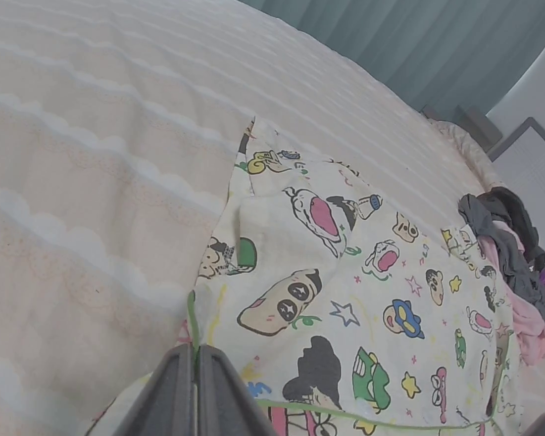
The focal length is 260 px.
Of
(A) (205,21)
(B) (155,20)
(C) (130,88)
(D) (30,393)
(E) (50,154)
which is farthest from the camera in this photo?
(A) (205,21)

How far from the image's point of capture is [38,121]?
13.3 centimetres

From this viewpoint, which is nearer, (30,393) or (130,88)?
(30,393)

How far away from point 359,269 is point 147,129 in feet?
0.70

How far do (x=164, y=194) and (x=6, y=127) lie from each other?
0.446 ft

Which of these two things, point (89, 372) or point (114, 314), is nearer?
point (89, 372)

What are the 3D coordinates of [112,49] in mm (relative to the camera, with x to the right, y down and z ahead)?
(-180, -210, 235)

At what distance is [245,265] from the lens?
149 mm

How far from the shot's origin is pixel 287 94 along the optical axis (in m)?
0.39

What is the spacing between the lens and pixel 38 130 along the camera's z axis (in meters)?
0.13

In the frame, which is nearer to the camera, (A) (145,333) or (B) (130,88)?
(A) (145,333)

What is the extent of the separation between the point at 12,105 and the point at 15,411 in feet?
0.72

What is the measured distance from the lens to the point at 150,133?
188 mm

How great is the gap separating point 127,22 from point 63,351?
1.516 ft

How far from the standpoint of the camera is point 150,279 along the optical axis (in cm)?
12.6

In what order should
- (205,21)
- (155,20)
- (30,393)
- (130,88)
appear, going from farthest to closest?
(205,21) > (155,20) > (130,88) > (30,393)

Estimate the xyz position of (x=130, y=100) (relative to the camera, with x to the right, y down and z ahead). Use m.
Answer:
(-0.124, -0.110, 0.198)

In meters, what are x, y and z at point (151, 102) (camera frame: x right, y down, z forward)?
(-0.109, -0.112, 0.212)

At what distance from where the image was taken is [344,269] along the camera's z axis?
0.21 m

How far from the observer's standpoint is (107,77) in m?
0.20

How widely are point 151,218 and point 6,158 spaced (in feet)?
0.36

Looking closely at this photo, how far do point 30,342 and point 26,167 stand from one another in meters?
0.11

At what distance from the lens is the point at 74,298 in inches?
3.80
